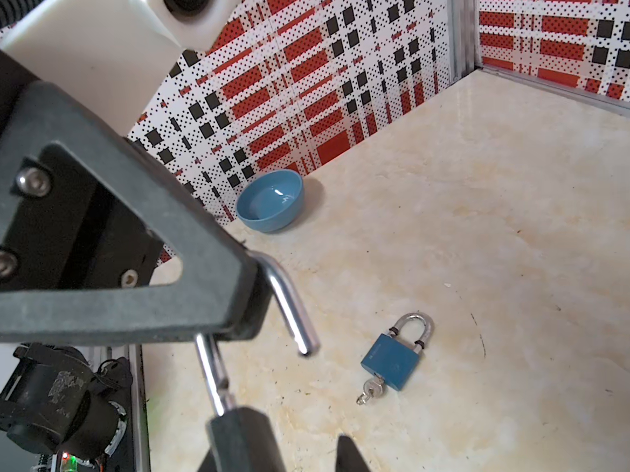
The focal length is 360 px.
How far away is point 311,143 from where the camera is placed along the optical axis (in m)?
0.706

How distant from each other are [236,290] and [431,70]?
2.534 feet

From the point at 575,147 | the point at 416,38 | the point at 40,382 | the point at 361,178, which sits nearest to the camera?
the point at 40,382

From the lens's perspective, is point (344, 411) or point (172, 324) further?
point (344, 411)

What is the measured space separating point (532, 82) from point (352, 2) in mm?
312

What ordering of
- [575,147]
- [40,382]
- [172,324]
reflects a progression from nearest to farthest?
[172,324]
[40,382]
[575,147]

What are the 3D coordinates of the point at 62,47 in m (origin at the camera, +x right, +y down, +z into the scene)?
(-0.081, -0.056, 0.110)

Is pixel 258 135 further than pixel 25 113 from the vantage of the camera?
Yes

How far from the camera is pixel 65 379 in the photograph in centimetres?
33.0

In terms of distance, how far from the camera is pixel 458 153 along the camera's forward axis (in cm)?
56.6

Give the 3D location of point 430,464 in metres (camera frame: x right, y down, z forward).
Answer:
(0.097, 0.183, 0.312)

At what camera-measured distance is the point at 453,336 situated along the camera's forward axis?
38.3cm

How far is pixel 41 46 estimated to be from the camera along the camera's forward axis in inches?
4.19

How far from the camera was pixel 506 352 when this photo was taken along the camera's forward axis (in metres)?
0.357

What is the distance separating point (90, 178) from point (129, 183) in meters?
0.026

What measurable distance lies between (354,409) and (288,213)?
28.2cm

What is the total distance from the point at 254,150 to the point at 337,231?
0.773 ft

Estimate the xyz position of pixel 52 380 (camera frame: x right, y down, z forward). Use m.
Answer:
(-0.258, 0.133, 0.321)

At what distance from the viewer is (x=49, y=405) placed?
31.2 cm

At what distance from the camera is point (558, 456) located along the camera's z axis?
0.294 m

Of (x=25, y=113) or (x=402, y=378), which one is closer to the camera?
(x=25, y=113)

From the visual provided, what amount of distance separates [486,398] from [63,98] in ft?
1.211

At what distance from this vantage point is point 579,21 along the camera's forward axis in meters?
0.561
